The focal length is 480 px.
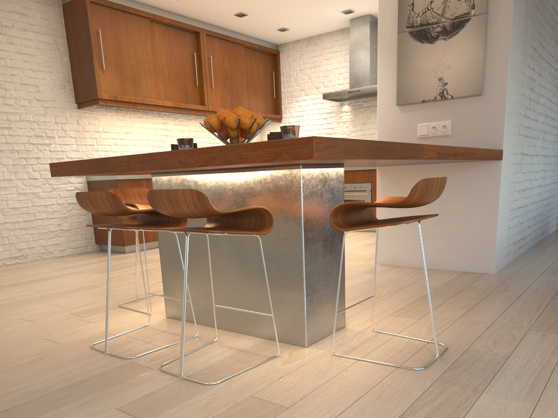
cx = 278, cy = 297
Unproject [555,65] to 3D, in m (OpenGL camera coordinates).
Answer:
(2.69, 2.26, -4.62)

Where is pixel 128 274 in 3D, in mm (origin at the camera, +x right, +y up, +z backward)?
(-1352, 206, -4279)

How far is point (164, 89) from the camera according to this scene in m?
5.93

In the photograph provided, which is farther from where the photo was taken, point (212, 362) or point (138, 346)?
point (138, 346)

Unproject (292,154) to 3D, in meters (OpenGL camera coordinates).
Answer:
(0.05, 0.48, -1.59)

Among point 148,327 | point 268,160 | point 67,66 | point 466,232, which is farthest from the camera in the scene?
point 67,66

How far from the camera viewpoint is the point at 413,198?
182 cm

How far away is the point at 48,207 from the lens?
5.33 metres

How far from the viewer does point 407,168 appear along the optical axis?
3.90 m

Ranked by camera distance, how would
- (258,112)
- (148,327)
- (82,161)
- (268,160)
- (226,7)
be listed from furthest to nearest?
1. (258,112)
2. (226,7)
3. (148,327)
4. (82,161)
5. (268,160)

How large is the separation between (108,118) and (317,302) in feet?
15.5

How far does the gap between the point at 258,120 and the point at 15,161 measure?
3767 mm

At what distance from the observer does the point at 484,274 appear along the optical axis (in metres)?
3.68

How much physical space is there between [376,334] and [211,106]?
17.0 ft

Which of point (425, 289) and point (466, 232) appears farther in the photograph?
point (466, 232)

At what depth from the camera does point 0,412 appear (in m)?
1.74

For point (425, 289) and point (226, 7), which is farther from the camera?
point (226, 7)

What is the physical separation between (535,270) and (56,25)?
5.41 m

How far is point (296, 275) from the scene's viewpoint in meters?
2.20

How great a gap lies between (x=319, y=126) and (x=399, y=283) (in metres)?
4.63

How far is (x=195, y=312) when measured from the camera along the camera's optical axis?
8.83 ft

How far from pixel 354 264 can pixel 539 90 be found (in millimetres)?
2229

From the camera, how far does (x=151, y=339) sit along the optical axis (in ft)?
8.11
